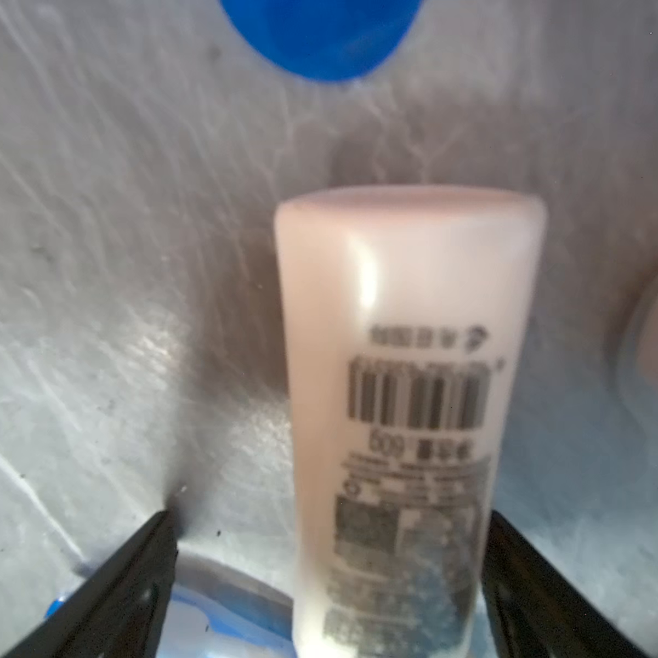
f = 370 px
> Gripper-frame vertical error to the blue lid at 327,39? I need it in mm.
The gripper should go 98 millimeters up.
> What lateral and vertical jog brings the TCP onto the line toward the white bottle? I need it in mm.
Jog 12 millimeters right and 64 millimeters up.
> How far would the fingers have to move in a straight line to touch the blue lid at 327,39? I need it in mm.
99 millimeters.
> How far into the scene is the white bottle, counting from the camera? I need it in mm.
Depth: 47 millimeters.
